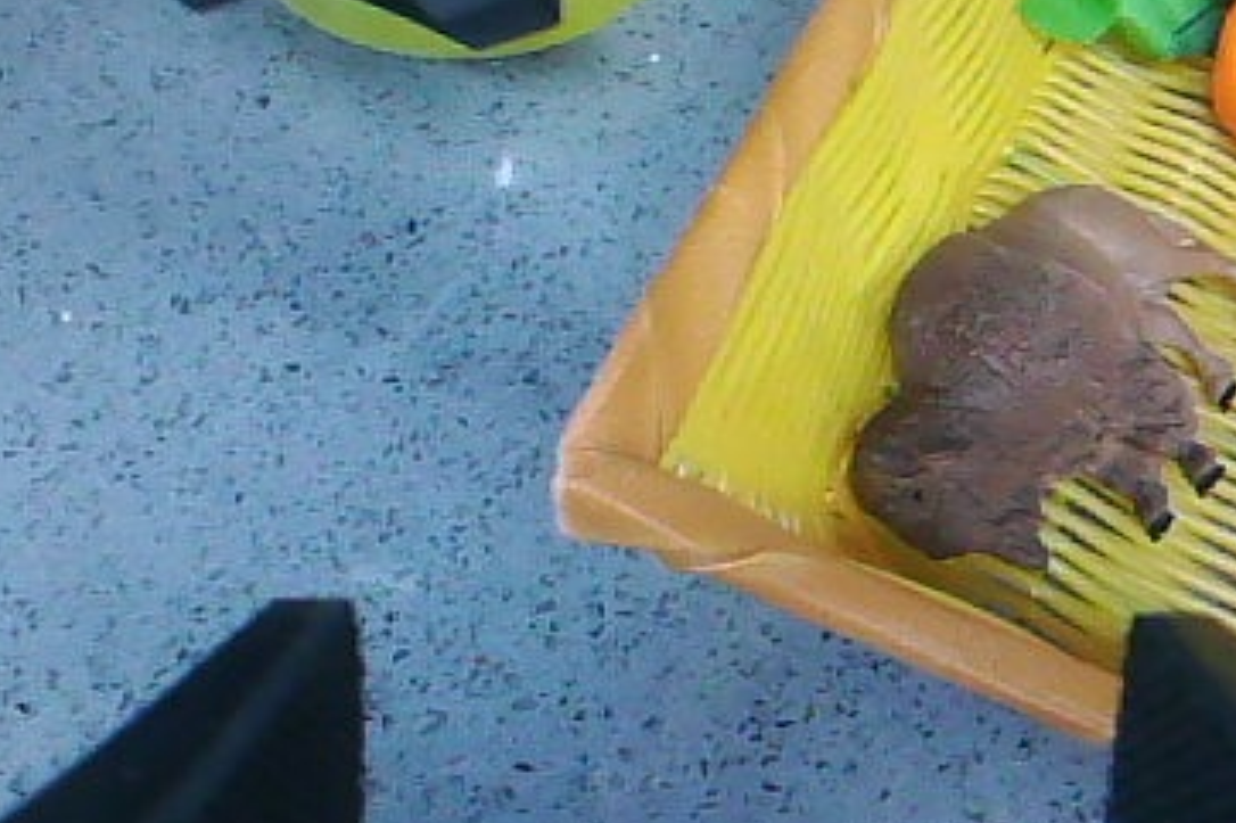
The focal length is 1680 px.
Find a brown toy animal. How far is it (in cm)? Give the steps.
Location: (1039, 322)
Endpoints: (892, 315), (1219, 462)
Apparent size = sqrt((1219 - 892)^2 + (462 - 315)^2) = 359 px
Actual size ≈ 5.9 cm
Distance from the camera = focal length * actual size / apparent size = 1680 * 5.9 / 359 = 27.6 cm
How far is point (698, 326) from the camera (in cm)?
24.5
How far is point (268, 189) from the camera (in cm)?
34.5
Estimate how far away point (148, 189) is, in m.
0.34
